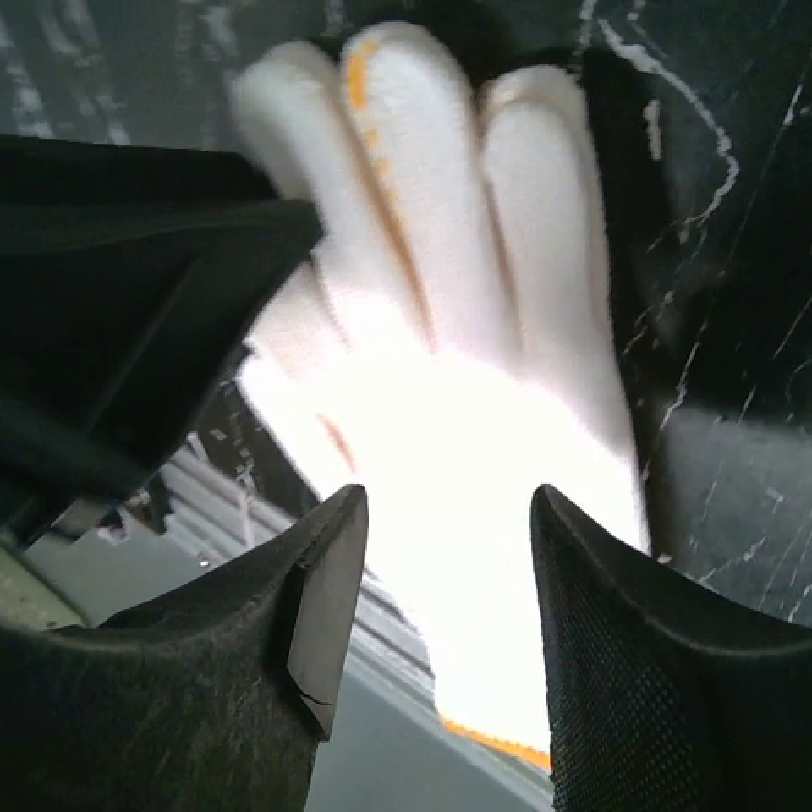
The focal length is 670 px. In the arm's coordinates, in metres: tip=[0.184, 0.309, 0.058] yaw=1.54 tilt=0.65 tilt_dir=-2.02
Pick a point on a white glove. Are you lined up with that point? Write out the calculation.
White glove: at (433, 367)
Where the gripper would land, going straight down: (518, 433)
Gap right in the image: about -0.028 m
Gap up in the image: about 0.009 m
Image right, in the arm's axes = (cos(yaw), sin(yaw)) = (cos(1.54), sin(1.54)) = (0.031, 1.000)
Image up, in the arm's axes = (-sin(yaw), cos(yaw)) = (-1.000, 0.031)
Move = gap right * image right + gap up * image up = -0.028 * (0.031, 1.000) + 0.009 * (-1.000, 0.031) = (-0.010, -0.028) m
New position = tip + move = (0.184, 0.309) + (-0.010, -0.028) = (0.174, 0.281) m
Length of the move = sqrt((-0.010)^2 + (-0.028)^2) = 0.030 m
Lined up (within 0.02 m)? 0.030 >= 0.02, so no
